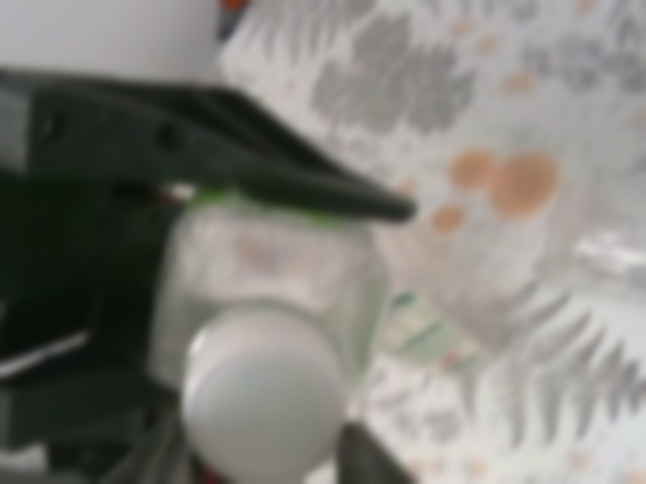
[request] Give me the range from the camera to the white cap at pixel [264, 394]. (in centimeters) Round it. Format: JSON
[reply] {"result_cm": 15}
